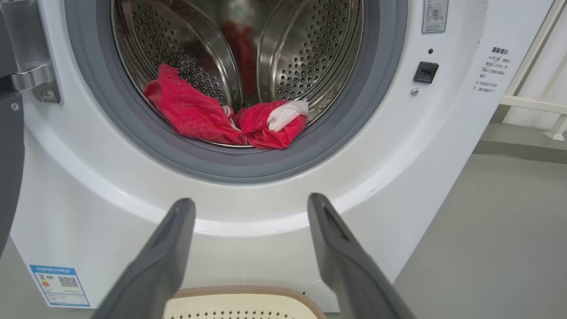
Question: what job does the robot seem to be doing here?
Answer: it looks like it's loading or unloading laundry at a washing machine.

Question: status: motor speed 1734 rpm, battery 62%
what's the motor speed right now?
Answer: 1734 rpm

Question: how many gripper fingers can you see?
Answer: two

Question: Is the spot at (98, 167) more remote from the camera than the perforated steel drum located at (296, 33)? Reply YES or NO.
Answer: NO

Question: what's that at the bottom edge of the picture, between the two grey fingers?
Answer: a cream-coloured thing with holes in it, maybe a basket

